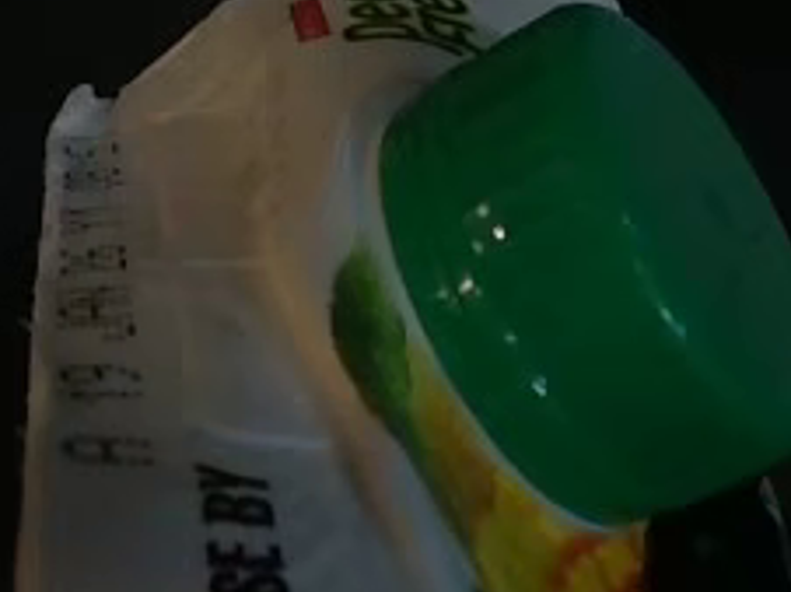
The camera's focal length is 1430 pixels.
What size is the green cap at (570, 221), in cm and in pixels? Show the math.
Real size: about 2.6 cm
Edge pixels: (479, 56), (719, 488)
Size in pixels = sqrt((719 - 479)^2 + (488 - 56)^2) = 494 px
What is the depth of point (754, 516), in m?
0.072
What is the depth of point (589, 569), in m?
0.071
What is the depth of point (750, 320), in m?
0.072
